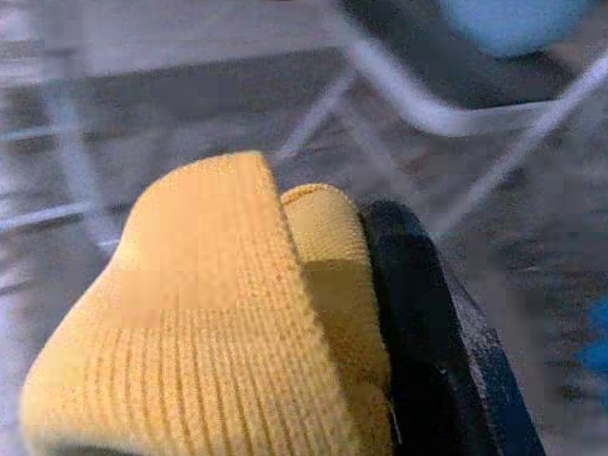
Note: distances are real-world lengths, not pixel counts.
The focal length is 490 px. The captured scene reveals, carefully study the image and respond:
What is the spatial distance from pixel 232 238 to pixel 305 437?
0.093 ft

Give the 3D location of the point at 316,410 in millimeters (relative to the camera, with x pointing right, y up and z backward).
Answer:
(2, -25, -66)

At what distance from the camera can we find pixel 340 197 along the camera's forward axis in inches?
3.60

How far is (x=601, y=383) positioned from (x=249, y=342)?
1.005 meters

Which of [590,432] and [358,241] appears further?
[590,432]

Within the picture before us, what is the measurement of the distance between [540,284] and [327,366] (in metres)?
1.035

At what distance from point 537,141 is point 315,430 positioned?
0.789 metres

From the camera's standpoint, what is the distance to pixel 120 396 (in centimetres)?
6.7

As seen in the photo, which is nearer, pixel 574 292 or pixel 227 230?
pixel 227 230

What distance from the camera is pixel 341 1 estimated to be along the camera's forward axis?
0.821 m

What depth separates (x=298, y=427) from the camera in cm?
6.6

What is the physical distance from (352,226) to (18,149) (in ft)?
3.443

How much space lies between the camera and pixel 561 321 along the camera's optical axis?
36.60 inches

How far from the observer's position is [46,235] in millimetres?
849

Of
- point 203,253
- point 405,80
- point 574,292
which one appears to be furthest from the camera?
point 574,292

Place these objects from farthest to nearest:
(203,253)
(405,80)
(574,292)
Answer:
(574,292) > (405,80) > (203,253)

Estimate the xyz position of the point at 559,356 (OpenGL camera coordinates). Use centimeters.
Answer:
(46.6, -23.4, -88.1)

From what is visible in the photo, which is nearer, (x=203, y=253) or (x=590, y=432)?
(x=203, y=253)

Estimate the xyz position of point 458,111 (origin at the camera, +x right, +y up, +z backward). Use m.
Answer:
(0.212, 0.160, -0.653)

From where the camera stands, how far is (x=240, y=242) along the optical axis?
6.6 centimetres

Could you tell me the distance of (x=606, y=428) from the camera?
32.50 inches

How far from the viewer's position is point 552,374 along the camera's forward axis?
859 mm
